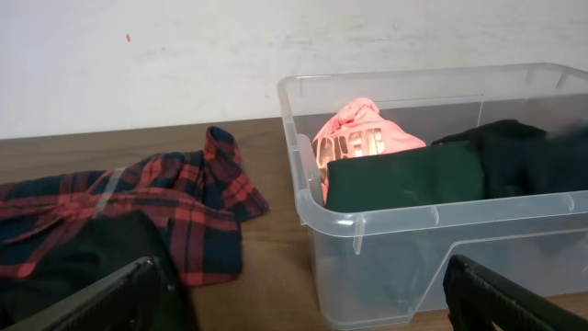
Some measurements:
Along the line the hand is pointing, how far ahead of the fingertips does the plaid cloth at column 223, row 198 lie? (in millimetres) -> Around 247 millimetres.
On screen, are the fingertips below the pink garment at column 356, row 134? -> Yep.
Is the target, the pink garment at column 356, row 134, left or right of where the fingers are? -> Right.
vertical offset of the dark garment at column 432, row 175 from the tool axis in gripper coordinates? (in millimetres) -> Down: 58 millimetres.
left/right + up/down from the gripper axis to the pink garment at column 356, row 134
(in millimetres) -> Right: 74 millimetres, then down: 55 millimetres.
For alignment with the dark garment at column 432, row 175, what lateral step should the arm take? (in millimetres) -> Right: 128 millimetres.
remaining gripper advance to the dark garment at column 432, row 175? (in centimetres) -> Around 17.7 centimetres.
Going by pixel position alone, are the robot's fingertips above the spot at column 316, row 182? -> Nope.
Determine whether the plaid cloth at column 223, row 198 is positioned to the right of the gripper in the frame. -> Nope.
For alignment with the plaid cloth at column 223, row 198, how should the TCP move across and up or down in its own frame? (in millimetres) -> Left: 91 millimetres, then down: 128 millimetres.
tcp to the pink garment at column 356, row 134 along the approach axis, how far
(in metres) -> Around 0.278 metres.
